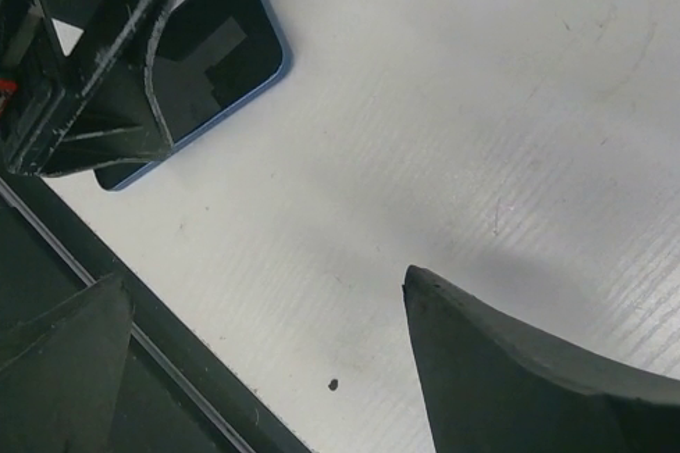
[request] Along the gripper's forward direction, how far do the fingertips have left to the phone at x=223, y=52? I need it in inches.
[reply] 6.7 inches
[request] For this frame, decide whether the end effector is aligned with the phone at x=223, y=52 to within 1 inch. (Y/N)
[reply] N
